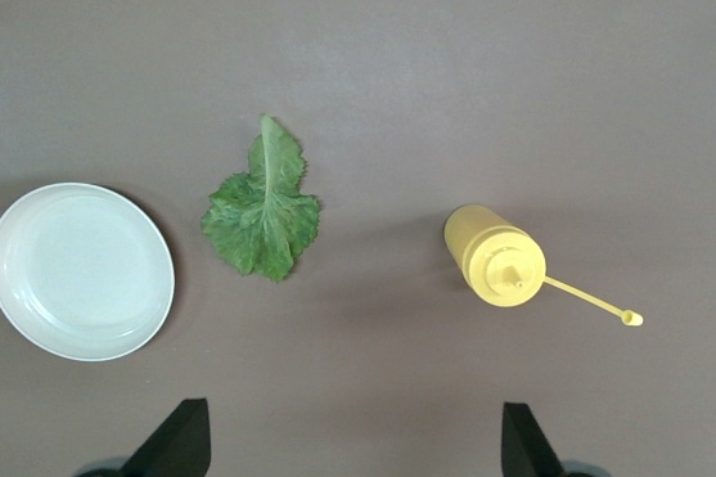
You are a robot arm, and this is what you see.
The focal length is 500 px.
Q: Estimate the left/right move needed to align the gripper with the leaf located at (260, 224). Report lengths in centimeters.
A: 12.8 centimeters to the left.
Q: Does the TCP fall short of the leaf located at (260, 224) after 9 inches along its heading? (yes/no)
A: Yes.
